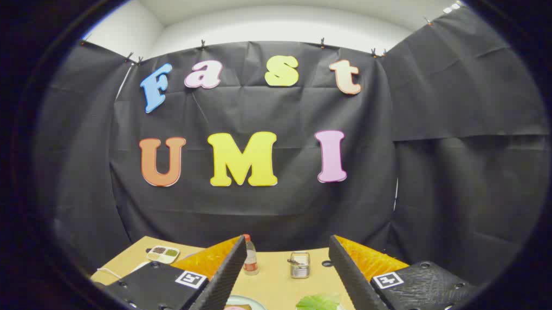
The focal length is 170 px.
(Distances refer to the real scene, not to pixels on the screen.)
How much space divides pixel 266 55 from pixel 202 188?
0.95 meters

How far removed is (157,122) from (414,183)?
1462 mm

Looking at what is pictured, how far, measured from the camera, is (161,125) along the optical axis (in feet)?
2.70

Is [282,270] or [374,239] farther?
[374,239]

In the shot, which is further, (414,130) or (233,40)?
(233,40)

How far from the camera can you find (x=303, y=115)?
904 mm

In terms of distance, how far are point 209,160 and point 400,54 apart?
1.38m

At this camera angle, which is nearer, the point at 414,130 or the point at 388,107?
the point at 414,130

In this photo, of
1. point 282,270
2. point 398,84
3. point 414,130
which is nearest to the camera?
point 282,270

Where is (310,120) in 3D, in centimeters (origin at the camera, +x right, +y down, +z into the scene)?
(17.9, -21.3, 90.2)

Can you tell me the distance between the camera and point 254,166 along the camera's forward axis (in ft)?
2.88

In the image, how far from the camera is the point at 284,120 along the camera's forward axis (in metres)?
0.90

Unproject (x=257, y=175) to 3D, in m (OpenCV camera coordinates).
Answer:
(-0.097, 0.119, 0.876)

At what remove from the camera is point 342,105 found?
911mm

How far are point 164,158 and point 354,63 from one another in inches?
53.36

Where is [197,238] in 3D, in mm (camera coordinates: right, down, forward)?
(-465, 537, 816)

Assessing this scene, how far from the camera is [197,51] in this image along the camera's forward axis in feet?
2.80

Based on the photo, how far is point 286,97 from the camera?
0.90 meters

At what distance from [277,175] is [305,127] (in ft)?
1.05

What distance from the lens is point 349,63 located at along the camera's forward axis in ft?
3.08

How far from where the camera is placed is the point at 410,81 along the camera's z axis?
0.69m

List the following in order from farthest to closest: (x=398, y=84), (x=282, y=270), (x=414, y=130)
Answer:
1. (x=398, y=84)
2. (x=414, y=130)
3. (x=282, y=270)

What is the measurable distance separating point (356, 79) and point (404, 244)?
1.19m
